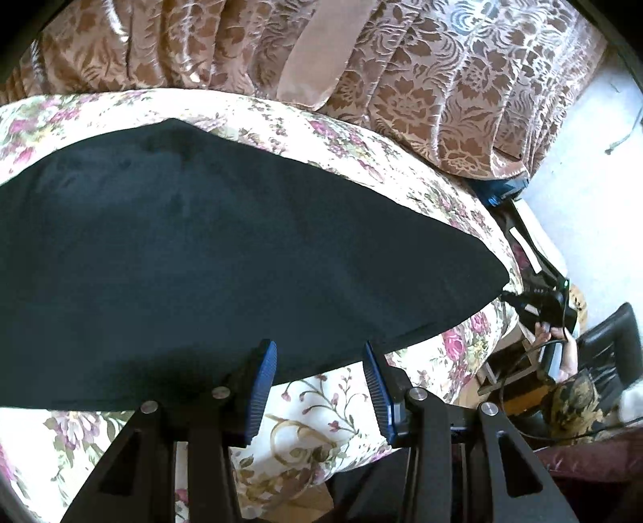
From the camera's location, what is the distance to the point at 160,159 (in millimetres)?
166

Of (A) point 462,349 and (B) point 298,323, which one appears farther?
(A) point 462,349

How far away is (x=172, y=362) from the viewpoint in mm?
119

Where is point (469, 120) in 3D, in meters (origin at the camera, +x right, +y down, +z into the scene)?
(0.410, -0.438, 0.475)

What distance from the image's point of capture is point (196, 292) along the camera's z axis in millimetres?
146

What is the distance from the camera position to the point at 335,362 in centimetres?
17.6

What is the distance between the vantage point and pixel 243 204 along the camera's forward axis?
0.20m

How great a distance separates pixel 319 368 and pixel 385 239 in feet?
0.56

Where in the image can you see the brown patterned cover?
(442, 80)

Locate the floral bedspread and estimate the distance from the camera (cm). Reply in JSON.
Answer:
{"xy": [442, 201], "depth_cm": 56.1}

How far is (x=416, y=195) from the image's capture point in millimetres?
489

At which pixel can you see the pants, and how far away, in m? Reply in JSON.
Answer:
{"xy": [200, 260], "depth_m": 0.158}

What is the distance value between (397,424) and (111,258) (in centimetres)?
18.9

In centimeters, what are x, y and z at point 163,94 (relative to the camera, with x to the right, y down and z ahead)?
(-26.9, -32.0, 27.0)

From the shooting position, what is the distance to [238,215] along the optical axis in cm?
18.9

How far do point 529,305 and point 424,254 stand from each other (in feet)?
0.94

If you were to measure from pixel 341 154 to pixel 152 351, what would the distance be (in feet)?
1.37

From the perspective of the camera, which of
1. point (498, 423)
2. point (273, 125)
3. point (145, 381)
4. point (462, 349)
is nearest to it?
point (498, 423)

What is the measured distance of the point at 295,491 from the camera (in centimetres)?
12.3

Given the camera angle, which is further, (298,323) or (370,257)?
(370,257)
